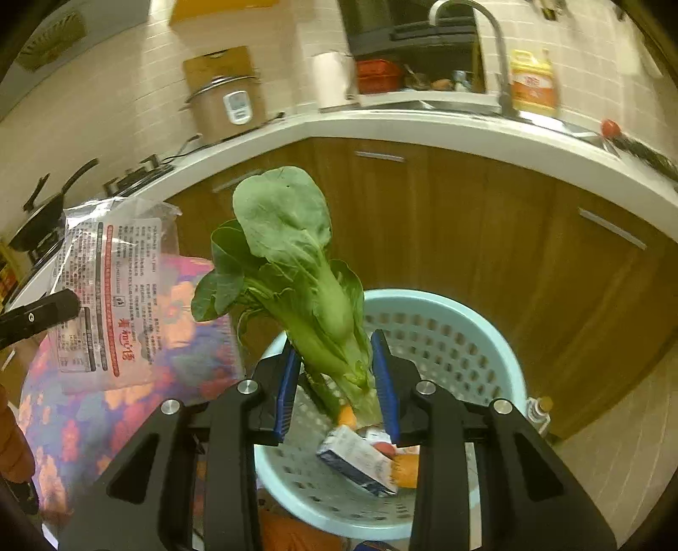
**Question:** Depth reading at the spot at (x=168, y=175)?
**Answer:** 50.3 centimetres

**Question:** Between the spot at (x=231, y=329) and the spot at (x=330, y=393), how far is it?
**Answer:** 21.2 centimetres

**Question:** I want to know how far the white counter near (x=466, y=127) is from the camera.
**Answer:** 34.1 centimetres

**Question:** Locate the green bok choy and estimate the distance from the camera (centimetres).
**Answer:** (x=297, y=271), 9.9 centimetres

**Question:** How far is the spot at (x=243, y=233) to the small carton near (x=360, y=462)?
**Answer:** 34.2 centimetres

